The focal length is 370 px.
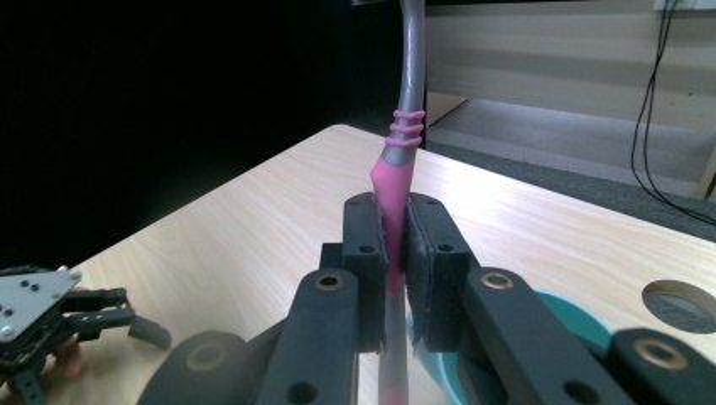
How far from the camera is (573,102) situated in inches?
51.56

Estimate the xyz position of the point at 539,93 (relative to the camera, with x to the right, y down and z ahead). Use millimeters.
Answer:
(695, -417, 1384)

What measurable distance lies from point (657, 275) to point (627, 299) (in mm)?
40

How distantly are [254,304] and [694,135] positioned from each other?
5.861 ft

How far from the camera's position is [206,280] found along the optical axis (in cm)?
42.3

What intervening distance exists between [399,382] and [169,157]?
3.289ft

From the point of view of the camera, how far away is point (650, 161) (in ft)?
4.460

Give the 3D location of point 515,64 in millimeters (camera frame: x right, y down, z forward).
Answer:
(606, -526, 1386)

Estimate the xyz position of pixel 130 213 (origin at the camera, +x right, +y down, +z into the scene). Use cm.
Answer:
(-57.7, 2.6, 93.1)

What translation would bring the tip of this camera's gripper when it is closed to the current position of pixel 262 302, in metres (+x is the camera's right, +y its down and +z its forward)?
(-0.106, 0.094, 0.264)

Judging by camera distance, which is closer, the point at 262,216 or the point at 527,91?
the point at 262,216

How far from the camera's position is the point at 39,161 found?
77.6 centimetres

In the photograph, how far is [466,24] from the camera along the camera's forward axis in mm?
1436

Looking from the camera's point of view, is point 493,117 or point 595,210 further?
point 493,117

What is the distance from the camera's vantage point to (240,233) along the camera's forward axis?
483 mm

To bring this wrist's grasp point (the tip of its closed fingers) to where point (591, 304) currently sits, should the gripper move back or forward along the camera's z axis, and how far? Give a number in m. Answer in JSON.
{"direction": "forward", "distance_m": 0.188}

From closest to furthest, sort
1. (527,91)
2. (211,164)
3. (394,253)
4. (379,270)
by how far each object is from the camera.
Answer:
(379,270), (394,253), (211,164), (527,91)

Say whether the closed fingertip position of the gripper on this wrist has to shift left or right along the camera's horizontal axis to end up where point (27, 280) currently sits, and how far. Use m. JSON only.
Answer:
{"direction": "left", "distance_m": 0.254}

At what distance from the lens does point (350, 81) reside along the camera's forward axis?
135.3 centimetres

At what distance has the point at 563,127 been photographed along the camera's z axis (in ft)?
5.596

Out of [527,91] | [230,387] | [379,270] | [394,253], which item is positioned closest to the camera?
[230,387]

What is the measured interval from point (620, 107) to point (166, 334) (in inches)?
56.67

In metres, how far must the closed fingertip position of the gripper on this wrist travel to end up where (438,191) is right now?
0.368

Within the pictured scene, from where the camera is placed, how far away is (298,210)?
1.635 ft

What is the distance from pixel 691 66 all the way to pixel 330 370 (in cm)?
142.8

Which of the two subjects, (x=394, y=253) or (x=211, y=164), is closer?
(x=394, y=253)

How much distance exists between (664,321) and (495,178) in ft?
0.749
